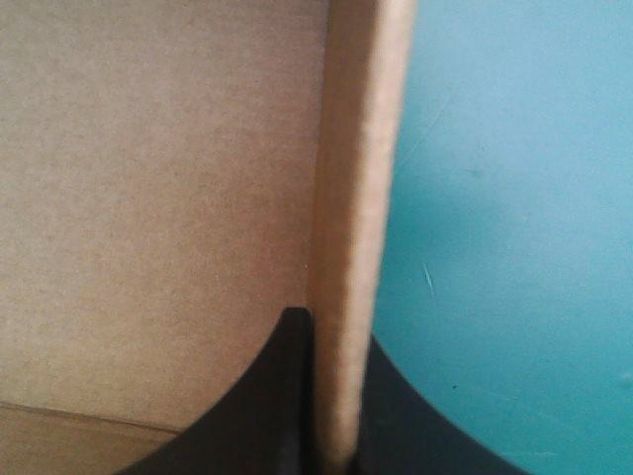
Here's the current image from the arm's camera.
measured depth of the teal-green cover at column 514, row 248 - 6.3 inches.
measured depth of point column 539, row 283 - 6.4 inches.
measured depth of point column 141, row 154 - 6.4 inches.
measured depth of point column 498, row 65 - 5.7 inches.
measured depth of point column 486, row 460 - 2.5 inches.
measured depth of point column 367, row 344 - 3.8 inches.
